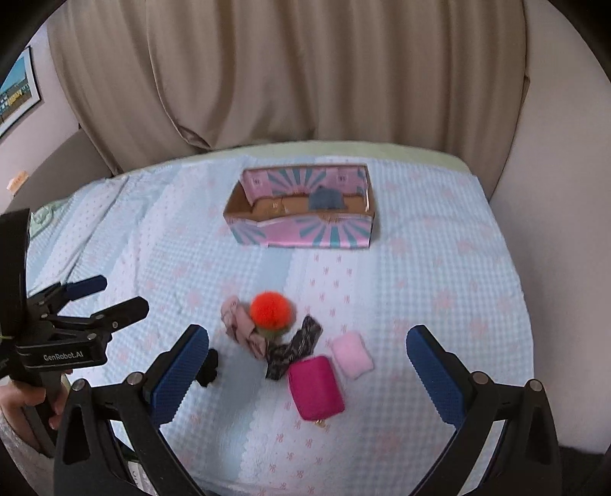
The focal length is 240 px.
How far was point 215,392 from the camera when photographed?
345 mm

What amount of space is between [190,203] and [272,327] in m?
0.51

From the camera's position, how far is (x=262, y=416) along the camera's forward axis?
0.32m

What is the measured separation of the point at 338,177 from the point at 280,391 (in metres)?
0.47

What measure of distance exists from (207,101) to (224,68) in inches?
5.76

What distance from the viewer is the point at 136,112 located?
0.73m

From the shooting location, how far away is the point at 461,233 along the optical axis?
0.46 meters

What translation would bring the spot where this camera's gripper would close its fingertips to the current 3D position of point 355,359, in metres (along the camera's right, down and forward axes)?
(0.074, 0.112, 0.191)

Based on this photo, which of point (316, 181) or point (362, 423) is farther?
point (316, 181)

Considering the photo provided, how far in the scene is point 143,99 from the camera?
676 mm

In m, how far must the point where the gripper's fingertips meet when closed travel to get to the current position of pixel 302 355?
0.27

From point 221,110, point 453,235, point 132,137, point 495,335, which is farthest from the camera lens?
point 132,137

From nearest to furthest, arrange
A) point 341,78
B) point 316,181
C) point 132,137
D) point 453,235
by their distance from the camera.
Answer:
point 453,235, point 316,181, point 341,78, point 132,137

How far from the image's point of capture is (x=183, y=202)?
67.0cm

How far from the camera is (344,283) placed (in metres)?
0.44

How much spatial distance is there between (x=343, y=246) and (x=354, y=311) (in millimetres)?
144

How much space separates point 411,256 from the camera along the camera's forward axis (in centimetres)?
44.8

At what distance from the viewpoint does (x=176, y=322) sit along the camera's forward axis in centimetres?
43.2

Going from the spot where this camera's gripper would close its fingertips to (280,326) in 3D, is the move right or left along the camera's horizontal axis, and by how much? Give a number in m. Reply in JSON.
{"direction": "left", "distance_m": 0.043}

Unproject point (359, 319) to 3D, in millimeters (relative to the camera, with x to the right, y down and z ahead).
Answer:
(96, 105, 395)

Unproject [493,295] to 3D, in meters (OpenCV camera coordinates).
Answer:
(0.390, 0.073, 0.360)

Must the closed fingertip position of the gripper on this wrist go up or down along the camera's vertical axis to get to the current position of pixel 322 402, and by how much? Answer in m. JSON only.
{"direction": "down", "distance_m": 0.166}

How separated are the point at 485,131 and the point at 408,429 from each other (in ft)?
2.97

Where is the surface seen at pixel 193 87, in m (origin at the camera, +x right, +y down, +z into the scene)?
(-0.408, -0.631, 0.608)

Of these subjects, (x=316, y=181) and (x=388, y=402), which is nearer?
(x=388, y=402)

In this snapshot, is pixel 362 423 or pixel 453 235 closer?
pixel 362 423

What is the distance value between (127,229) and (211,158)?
431 mm
